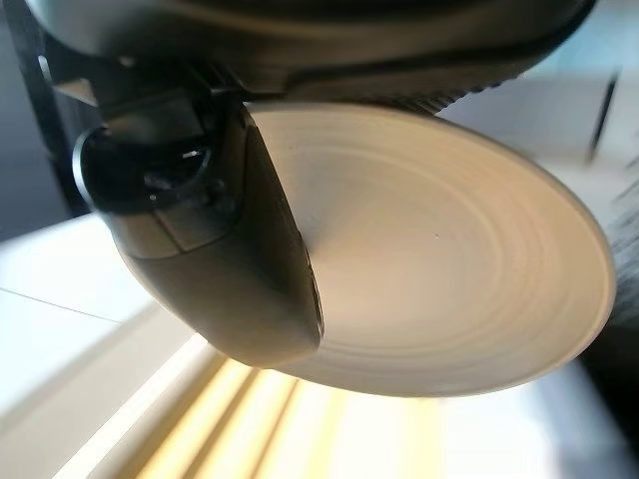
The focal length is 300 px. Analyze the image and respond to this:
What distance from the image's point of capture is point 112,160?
0.196 ft

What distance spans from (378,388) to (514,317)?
0.315 feet

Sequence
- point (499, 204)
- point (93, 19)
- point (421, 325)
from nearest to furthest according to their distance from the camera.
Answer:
1. point (93, 19)
2. point (499, 204)
3. point (421, 325)

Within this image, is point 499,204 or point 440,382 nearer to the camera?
point 499,204

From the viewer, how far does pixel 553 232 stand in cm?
11.3

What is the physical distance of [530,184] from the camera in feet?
0.332

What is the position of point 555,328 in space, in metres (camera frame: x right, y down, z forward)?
(0.103, 0.034, 0.132)

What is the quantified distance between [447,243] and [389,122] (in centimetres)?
7.4

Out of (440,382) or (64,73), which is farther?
(440,382)

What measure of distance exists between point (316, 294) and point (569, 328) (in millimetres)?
109

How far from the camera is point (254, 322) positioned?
0.091 metres

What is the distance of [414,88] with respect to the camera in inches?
2.54

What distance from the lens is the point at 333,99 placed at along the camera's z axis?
70mm

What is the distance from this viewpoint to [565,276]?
119 millimetres

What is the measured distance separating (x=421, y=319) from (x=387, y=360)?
0.134 ft

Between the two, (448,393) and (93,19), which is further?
(448,393)

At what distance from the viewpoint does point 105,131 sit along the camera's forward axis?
0.059 m

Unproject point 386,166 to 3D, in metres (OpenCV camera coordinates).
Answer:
(0.025, -0.031, 0.111)

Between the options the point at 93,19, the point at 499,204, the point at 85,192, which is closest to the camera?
the point at 93,19

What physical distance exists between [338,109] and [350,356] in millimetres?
159

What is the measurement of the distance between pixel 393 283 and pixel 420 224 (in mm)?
40

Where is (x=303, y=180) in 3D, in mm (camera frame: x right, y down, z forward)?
(-7, -29, 126)

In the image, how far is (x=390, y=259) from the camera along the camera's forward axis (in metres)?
0.154
